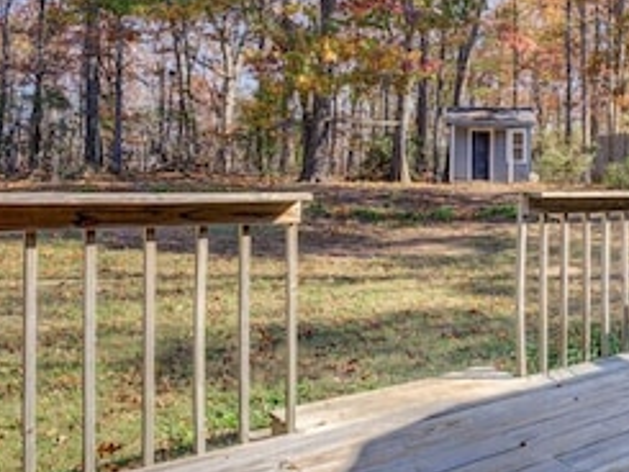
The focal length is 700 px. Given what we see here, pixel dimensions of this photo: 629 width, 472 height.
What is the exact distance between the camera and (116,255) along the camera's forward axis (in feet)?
24.7

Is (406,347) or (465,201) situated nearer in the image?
(406,347)

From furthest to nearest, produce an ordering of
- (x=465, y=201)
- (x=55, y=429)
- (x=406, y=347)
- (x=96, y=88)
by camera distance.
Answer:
(x=96, y=88) → (x=465, y=201) → (x=406, y=347) → (x=55, y=429)

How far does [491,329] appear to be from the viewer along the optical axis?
4961mm

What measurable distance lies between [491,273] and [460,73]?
32.2 ft

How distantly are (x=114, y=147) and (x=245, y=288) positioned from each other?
53.4 ft

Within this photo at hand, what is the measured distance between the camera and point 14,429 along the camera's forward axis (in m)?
3.71

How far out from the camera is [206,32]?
18.1m

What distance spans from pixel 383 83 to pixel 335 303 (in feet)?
14.2

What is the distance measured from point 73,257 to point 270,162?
442 inches

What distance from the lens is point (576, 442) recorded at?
245 cm

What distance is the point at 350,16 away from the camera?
9.04 metres

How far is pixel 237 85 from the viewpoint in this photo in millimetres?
19354

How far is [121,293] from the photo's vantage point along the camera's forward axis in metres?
5.95

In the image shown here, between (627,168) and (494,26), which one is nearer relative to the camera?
(627,168)

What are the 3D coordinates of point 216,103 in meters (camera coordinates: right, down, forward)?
(-2.49, -3.67, 19.67)

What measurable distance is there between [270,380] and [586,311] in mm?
1838

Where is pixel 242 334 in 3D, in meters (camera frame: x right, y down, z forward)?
(-0.21, 0.32, 2.52)

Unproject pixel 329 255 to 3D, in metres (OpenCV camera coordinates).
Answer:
(0.22, 0.17, 7.51)

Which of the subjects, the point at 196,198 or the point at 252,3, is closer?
the point at 196,198

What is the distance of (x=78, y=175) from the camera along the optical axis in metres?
13.8

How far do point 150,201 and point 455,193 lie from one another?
8.79 m

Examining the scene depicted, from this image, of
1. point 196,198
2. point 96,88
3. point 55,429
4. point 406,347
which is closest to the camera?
point 196,198
